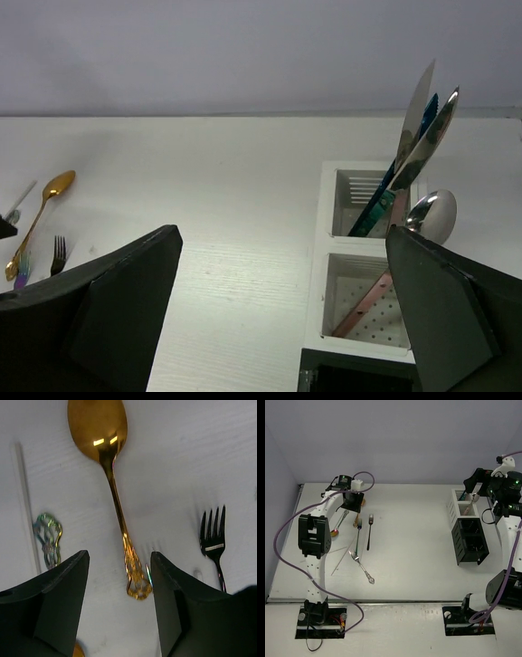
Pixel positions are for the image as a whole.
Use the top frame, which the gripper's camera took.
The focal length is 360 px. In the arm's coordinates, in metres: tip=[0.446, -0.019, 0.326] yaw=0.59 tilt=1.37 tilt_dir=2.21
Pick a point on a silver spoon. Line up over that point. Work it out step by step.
Silver spoon: at (431, 214)
Where the gripper would land: (328, 313)
Error right in the image: about 0.094 m
Error up in the image: about 0.068 m
Image right, in the arm's axes = (cos(yaw), sin(yaw)) = (cos(0.59), sin(0.59)) = (0.831, 0.556)
Image up, in the arm's axes = (-sin(yaw), cos(yaw)) = (-0.556, 0.831)
Move = error right * image right + error up * image up = 0.094 * (0.831, 0.556) + 0.068 * (-0.556, 0.831) = (0.040, 0.109) m
Goal = tip + move = (0.446, -0.019) + (0.040, 0.109) = (0.486, 0.090) m
Length of the move = sqrt(0.040^2 + 0.109^2) = 0.116 m
Lined up to begin with (within 0.02 m)? 0.116 >= 0.02, so no
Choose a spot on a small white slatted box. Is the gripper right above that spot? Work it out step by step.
Small white slatted box: at (329, 267)
Where the gripper would land: (328, 313)
Error right in the image: about 0.003 m
Error up in the image: about 0.041 m
Image right, in the arm's axes = (cos(yaw), sin(yaw)) = (cos(0.59), sin(0.59)) = (0.831, 0.556)
Image up, in the arm's axes = (-sin(yaw), cos(yaw)) = (-0.556, 0.831)
Move = error right * image right + error up * image up = 0.003 * (0.831, 0.556) + 0.041 * (-0.556, 0.831) = (-0.020, 0.036) m
Goal = tip + move = (0.446, -0.019) + (-0.020, 0.036) = (0.426, 0.017) m
Length of the move = sqrt((-0.020)^2 + 0.036^2) = 0.041 m
Lined up (within 0.02 m)? 0.041 >= 0.02, so no
